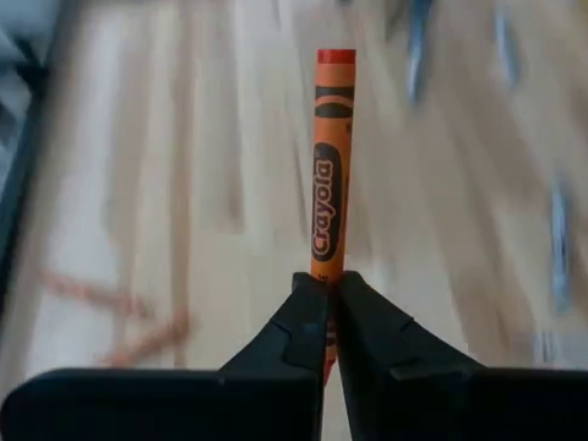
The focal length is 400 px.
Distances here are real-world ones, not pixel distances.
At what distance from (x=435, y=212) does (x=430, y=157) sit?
49 millimetres

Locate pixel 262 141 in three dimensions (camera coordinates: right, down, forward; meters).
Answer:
(-0.027, -0.067, 0.340)

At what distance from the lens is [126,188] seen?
33.5 centimetres

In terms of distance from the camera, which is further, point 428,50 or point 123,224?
point 428,50

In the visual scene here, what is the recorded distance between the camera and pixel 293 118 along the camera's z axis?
0.35 metres

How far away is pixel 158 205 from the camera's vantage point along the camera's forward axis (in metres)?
0.32

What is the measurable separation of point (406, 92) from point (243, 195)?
0.17 meters

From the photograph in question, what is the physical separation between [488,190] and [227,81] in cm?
25.2

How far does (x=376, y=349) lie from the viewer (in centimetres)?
6.5

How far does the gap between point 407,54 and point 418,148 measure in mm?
110

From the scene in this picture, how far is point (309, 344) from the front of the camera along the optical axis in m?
0.07

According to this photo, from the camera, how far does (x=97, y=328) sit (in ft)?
0.91

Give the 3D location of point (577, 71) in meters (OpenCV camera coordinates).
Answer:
(0.240, -0.126, 0.333)

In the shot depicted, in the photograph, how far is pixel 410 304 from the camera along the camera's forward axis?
0.851 ft

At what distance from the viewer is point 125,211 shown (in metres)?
0.32

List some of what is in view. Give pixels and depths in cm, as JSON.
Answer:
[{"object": "orange crayon", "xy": [330, 159], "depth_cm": 9.1}]

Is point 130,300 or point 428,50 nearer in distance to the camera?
point 130,300

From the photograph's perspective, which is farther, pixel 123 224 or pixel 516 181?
pixel 123 224
